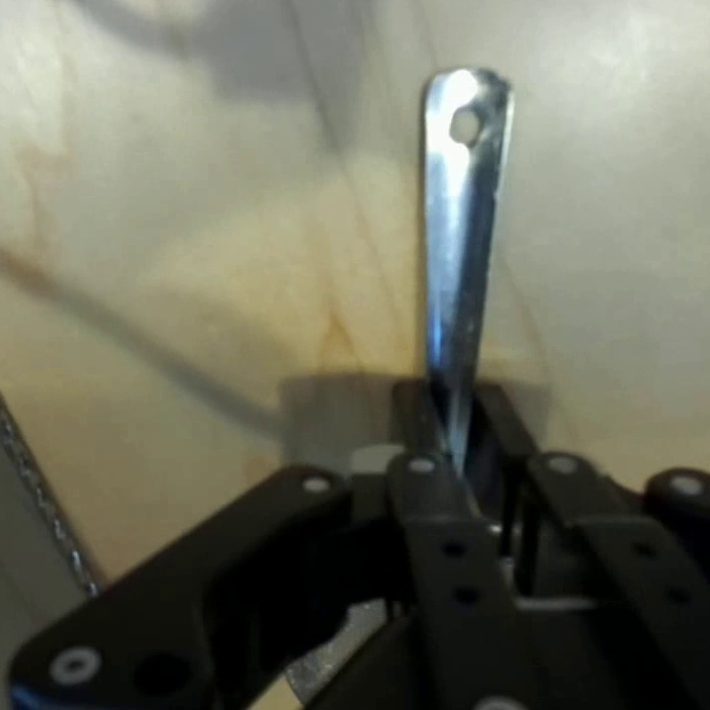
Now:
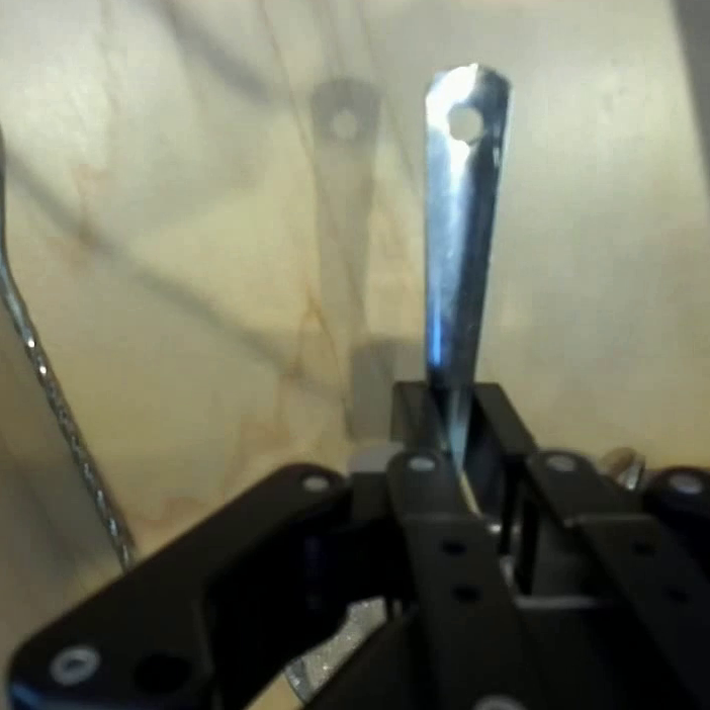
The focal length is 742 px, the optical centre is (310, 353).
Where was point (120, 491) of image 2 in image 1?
[102, 550]
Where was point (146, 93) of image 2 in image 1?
[110, 51]
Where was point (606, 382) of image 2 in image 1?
[700, 404]
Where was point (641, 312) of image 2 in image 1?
out of view
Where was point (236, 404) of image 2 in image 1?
[241, 443]
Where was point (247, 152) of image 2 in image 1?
[247, 127]
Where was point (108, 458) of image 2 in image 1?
[85, 513]
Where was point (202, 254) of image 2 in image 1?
[193, 260]
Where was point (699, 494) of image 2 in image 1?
on the gripper
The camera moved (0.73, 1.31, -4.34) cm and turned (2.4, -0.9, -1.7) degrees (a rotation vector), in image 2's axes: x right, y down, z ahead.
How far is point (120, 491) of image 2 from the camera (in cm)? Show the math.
Match in image 1: (102, 550)
Lens distortion: small
Corrected for the turn = (102, 550) rotated by (-2.4, 0.9, 1.7) degrees = (106, 577)
Disparity in y = 577 − 491 = 86 px
Pixels from centre = 577 − 353 = 224 px
Depth = (focal length × move down − pixels from centre × move ahead) ÷ disparity = (742 × 1.31 − 224 × (-4.34)) ÷ 86 = (972.02 − (-972.16)) ÷ 86 = 1944.18 ÷ 86 = 22.6 cm
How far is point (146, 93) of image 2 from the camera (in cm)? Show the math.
Match in image 1: (110, 51)
Lens distortion: small
Corrected for the turn = (110, 51) rotated by (-2.4, 0.9, 1.7) degrees = (134, 82)
Disparity in x = 134 − 146 = -12 px
Pixels from centre = 134 − 310 = -176 px
Depth = (focal length × move right − pixels from centre × move ahead) ÷ disparity = (742 × 0.73 − (-176) × (-4.34)) ÷ (-12) = (541.66 − 763.84) ÷ (-12) = -222.18 ÷ (-12) = 18.5 cm
